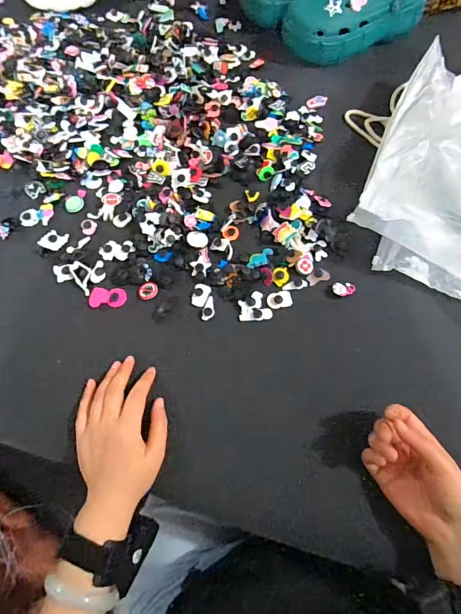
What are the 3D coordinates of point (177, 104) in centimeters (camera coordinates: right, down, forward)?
(-8.3, -32.1, 55.5)

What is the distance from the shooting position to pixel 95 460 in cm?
40.7

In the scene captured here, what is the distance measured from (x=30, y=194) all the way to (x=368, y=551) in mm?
615

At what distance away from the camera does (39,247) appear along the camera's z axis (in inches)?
19.93

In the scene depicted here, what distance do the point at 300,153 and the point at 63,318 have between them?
16.22 inches

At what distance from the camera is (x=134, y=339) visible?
0.47 meters

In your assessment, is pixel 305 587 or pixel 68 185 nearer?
pixel 305 587

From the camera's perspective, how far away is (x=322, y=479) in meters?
0.43

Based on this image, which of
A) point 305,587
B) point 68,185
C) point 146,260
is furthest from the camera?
point 68,185

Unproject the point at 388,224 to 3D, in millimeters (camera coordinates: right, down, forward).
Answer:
(215, -114, 485)

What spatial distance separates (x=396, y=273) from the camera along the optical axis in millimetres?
472

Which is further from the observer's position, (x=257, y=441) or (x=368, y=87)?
(x=368, y=87)

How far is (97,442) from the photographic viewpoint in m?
0.41

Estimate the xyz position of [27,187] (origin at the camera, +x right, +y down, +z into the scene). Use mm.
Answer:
(-299, -179, 537)

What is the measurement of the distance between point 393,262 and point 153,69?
489 millimetres

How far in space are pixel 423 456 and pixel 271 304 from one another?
0.23m

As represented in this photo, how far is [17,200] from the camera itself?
0.53 m

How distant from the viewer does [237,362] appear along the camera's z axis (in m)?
0.47

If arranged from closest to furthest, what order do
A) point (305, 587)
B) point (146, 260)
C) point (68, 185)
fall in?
point (305, 587)
point (146, 260)
point (68, 185)

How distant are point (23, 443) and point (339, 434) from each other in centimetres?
36.0

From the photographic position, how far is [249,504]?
0.44m

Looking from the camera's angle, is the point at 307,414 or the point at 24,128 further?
the point at 24,128

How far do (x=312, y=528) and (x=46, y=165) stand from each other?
59.5 cm
